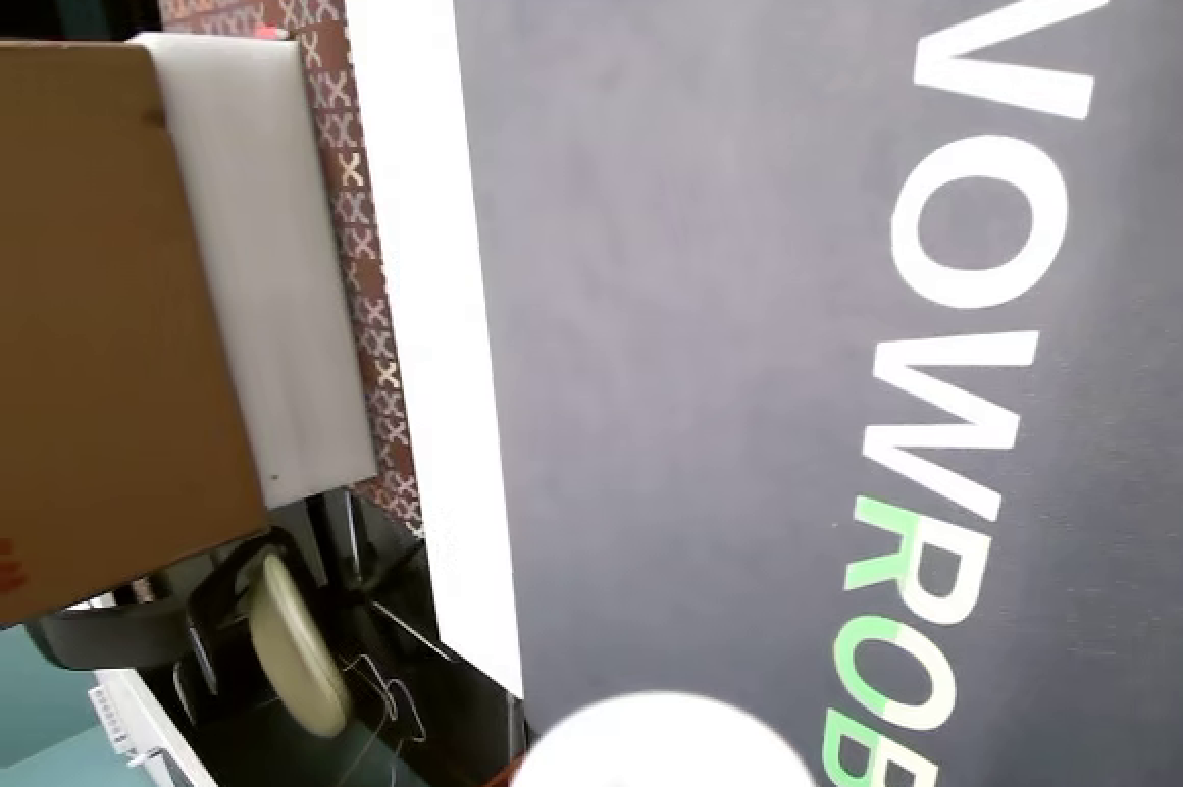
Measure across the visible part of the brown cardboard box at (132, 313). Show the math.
Actual size ~ 42.9 cm
Endpoints: (132, 47), (132, 578)
Size in pixels = 578 - 47 = 531 px
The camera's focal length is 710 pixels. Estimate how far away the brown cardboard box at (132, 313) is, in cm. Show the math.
Distance from the camera = focal length * actual size / size in pixels = 710 * 42.9 / 531 = 57.4 cm
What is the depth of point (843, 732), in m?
0.251
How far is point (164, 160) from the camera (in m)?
0.556
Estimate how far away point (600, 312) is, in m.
0.265
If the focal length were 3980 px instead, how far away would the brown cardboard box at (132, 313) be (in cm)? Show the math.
Distance from the camera = focal length * actual size / size in pixels = 3980 * 42.9 / 531 = 321.5 cm
